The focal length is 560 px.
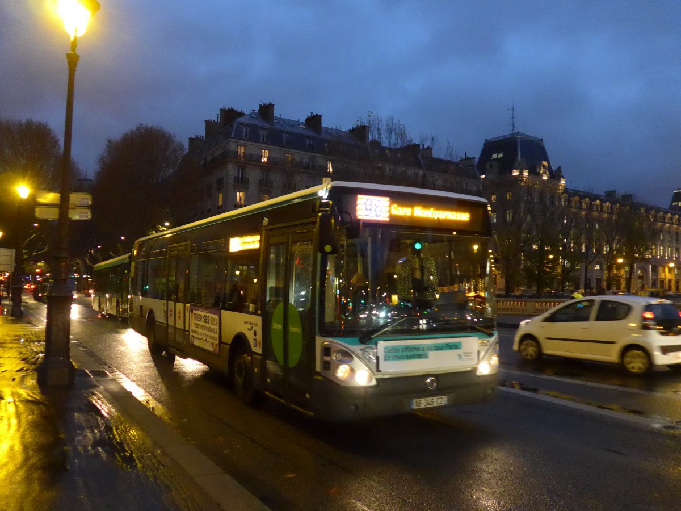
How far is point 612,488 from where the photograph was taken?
479cm

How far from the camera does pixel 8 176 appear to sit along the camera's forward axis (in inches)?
1238

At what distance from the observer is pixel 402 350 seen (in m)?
6.04

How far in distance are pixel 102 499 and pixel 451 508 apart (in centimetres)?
274

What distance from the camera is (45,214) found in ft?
33.5

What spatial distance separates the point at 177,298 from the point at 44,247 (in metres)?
52.1

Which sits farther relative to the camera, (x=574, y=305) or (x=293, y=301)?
(x=574, y=305)

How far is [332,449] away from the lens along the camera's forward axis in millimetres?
6066

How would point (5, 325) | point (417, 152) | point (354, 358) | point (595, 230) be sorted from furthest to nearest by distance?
point (595, 230)
point (417, 152)
point (5, 325)
point (354, 358)

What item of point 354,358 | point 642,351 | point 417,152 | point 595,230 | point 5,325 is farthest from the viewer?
point 595,230

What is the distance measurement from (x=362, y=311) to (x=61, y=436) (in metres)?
3.60

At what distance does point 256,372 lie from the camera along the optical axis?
299 inches

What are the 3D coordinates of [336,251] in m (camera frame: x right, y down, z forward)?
(-0.04, -0.04, 5.68)

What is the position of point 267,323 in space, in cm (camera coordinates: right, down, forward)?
(-94, 87, 726)

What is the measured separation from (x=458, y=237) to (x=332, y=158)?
2663 centimetres

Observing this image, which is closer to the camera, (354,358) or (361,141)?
(354,358)

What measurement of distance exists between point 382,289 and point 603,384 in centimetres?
587

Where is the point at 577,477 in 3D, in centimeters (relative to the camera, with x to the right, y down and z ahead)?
(213, 199, 506)

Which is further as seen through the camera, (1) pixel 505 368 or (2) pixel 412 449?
(1) pixel 505 368

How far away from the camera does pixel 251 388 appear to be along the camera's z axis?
26.0 feet

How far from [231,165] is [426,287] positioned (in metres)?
53.0

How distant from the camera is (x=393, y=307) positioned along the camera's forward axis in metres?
6.05

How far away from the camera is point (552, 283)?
4097cm
